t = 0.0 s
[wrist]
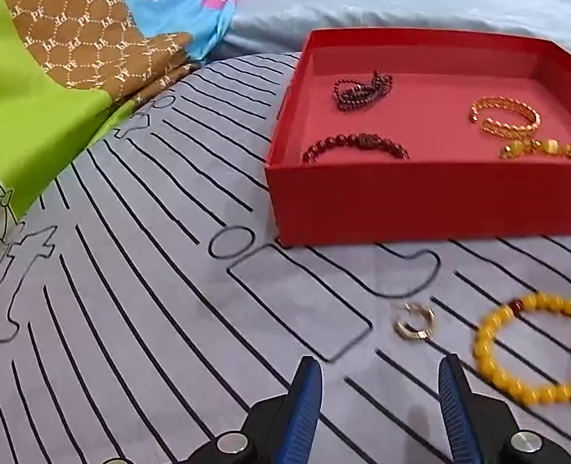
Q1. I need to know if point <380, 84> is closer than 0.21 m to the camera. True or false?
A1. False.

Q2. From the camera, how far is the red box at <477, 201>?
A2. Roughly 0.174 m.

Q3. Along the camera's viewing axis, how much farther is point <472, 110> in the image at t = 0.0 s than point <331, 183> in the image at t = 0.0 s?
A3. Roughly 0.105 m.

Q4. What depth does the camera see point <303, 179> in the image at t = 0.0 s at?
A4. Roughly 0.177 m.

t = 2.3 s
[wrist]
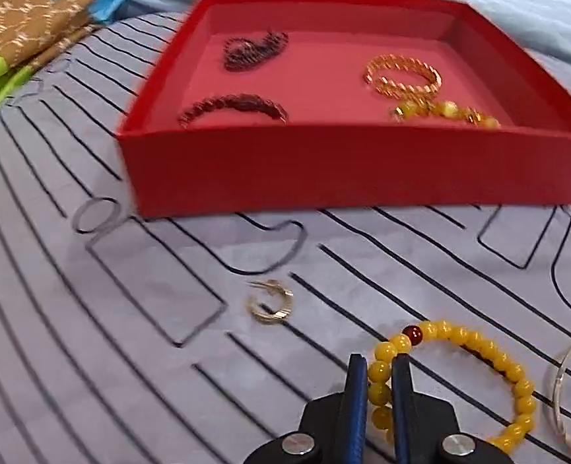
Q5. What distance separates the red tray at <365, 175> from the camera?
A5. Roughly 0.175 m.

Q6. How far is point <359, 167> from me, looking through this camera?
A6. Roughly 0.171 m.

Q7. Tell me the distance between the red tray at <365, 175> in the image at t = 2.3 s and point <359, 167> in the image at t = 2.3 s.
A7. Roughly 0.006 m.

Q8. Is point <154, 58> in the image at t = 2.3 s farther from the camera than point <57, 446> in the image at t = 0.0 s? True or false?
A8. True.

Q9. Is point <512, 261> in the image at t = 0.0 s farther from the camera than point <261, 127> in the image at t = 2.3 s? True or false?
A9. True.

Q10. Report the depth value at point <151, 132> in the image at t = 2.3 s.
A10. Roughly 0.152 m.

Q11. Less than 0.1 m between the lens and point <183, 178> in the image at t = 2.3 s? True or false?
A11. False.

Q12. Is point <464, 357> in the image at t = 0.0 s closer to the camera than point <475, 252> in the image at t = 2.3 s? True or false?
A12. True.

